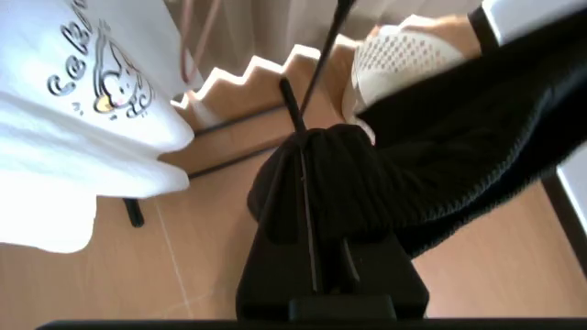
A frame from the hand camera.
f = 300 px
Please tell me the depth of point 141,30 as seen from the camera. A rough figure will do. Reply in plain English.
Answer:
From where the picture was taken, point 141,30 is about 59cm away.
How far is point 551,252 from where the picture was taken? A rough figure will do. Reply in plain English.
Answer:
In camera coordinates, point 551,252 has a depth of 131cm.
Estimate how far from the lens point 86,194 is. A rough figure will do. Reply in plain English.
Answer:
The camera is separated from point 86,194 by 44cm.
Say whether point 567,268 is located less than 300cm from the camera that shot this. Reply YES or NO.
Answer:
YES
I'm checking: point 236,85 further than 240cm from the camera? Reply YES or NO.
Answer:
NO
